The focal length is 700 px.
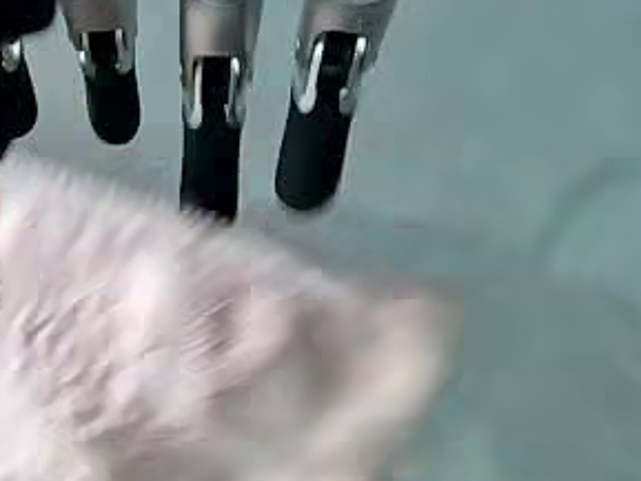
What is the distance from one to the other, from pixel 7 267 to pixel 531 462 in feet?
0.986

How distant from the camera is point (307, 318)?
0.258m

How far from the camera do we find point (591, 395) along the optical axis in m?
0.405

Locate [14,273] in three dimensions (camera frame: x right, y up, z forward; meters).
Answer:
(-0.104, -0.011, 0.224)

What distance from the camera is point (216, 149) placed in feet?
0.611

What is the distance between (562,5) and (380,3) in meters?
0.217

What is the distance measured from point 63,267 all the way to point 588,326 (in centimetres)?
27.5

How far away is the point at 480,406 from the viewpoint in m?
0.383

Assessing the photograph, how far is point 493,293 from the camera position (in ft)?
1.208

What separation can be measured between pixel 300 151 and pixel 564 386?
265mm

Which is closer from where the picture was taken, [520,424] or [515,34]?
[515,34]

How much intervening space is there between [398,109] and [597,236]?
0.412 ft

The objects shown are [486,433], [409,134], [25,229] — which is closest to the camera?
[25,229]

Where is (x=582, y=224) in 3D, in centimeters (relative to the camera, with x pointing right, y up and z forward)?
(12.0, 0.6, 37.7)

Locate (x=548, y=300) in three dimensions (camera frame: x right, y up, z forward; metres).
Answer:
(0.108, -0.031, 0.381)

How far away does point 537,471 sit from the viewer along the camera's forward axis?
1.329 ft

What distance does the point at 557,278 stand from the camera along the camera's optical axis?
1.245ft

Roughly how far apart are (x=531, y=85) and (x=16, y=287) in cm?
24.0

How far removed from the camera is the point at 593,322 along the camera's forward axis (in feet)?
1.291

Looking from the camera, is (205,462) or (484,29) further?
(484,29)

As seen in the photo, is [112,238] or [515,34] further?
[515,34]

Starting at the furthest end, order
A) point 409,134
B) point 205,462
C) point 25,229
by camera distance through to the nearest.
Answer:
point 409,134 > point 205,462 > point 25,229

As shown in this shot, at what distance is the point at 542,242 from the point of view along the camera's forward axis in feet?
1.217
